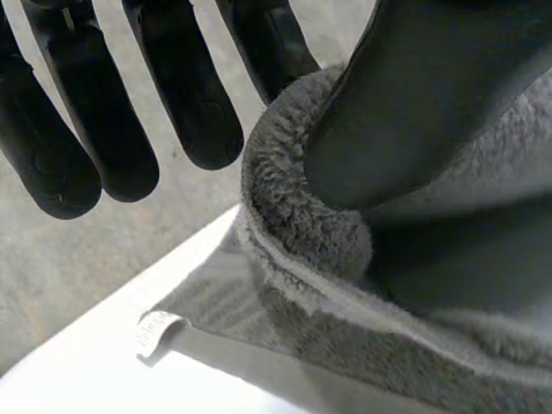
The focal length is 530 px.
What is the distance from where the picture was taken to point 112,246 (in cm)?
65.8

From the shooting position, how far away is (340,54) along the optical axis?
2.352 feet

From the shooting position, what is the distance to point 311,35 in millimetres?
703

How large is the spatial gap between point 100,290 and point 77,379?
216 millimetres

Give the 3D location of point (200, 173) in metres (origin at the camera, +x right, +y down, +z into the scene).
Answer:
(-0.098, -0.044, 0.680)

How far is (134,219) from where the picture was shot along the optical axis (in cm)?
66.2

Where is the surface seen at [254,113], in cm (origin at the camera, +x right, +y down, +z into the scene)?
(-2.9, -12.2, 69.3)

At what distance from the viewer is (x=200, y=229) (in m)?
0.683

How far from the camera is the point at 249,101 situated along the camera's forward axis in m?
0.688

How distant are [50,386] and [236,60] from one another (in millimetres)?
441

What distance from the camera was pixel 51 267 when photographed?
639 mm

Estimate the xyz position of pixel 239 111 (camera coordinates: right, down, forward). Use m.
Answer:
(-0.048, -0.124, 0.688)

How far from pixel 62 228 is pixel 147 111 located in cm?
18.2

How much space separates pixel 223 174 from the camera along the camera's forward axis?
2.260 ft

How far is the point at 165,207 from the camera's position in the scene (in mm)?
672
